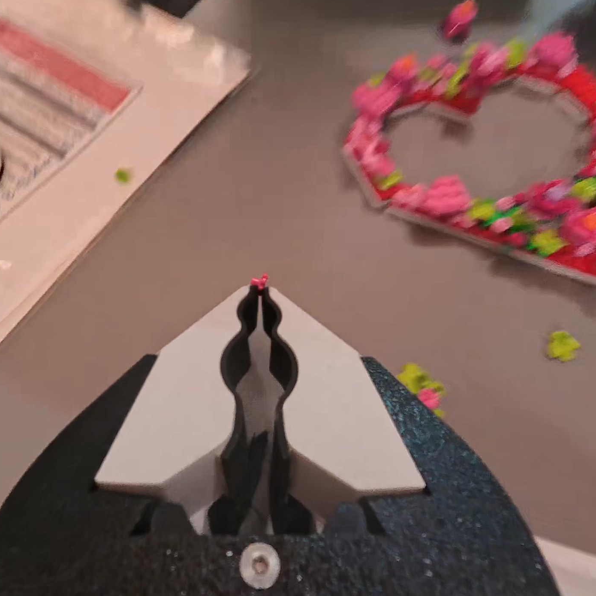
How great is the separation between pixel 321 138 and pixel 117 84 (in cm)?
13.7

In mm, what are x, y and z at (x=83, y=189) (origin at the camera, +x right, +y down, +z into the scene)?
(-124, -62, 190)

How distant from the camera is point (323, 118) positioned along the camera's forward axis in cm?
24.4

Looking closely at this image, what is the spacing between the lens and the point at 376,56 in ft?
0.909

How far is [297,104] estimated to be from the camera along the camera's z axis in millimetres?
246

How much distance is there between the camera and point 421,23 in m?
0.301

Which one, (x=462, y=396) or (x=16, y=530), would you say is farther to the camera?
(x=462, y=396)

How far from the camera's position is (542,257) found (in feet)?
0.706

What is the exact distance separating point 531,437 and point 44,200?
28.3 cm

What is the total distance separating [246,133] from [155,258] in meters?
0.105

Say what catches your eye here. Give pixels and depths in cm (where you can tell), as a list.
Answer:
- heart (456, 109): 25.9 cm
- clear plastic bag (22, 164)

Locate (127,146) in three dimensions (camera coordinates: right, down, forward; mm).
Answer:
(-105, -91, 206)

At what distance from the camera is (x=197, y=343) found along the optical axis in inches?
3.80

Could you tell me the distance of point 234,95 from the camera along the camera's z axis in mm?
240

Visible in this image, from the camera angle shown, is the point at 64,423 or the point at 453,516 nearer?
the point at 453,516

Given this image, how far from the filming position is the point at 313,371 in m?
0.090

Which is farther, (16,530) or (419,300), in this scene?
(419,300)

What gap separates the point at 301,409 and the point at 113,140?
0.210 metres
